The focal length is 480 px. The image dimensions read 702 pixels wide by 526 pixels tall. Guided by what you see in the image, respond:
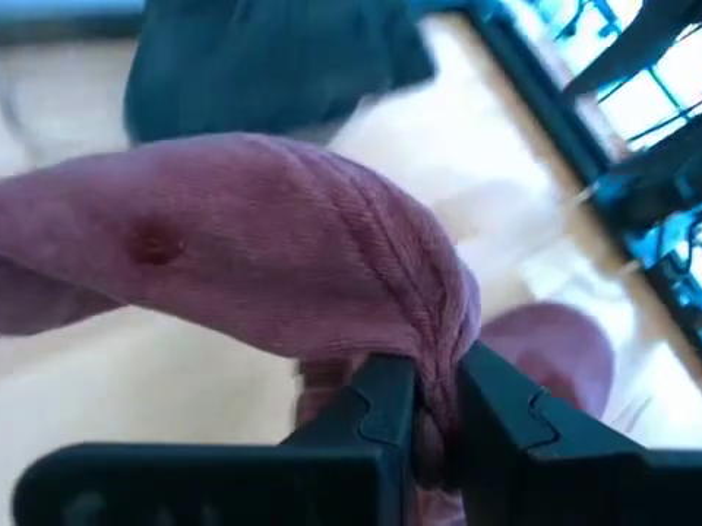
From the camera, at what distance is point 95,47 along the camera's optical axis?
1.316 feet

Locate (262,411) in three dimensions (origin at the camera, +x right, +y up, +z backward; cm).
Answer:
(-6.2, -10.5, -33.6)

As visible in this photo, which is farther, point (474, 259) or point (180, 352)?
point (474, 259)

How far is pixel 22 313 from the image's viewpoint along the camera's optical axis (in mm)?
127

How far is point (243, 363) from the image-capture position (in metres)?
0.345

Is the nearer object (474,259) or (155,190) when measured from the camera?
(155,190)

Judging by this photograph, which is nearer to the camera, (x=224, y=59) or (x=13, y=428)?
(x=13, y=428)

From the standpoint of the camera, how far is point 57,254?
4.26 inches

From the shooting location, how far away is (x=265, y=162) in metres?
0.109

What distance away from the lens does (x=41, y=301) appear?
4.93 inches

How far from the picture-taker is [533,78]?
2.098 ft

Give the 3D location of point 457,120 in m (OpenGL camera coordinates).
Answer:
(0.127, 0.169, -0.560)

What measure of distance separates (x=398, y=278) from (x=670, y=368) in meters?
0.579

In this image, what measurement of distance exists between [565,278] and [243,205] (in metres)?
0.496

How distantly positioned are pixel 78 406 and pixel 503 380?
0.300 meters

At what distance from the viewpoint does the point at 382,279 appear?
101mm

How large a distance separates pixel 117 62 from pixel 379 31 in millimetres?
232

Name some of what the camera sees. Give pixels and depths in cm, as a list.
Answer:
- fabric (440, 383): 8.5 cm
